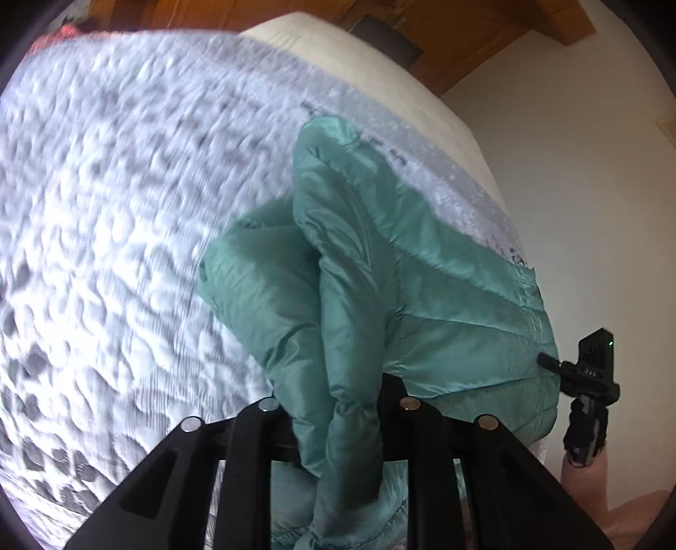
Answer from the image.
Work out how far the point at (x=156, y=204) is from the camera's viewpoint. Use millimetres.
Around 141 mm.
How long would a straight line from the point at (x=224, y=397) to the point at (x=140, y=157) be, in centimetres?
Looks like 19.0 cm.
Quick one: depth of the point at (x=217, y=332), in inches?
The camera is 5.7 in from the point at (x=217, y=332).
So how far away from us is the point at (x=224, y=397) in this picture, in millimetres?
About 132 mm from the camera.
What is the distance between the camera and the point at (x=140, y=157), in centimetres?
13.9 cm, roughly.
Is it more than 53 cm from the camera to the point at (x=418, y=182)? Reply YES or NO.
NO
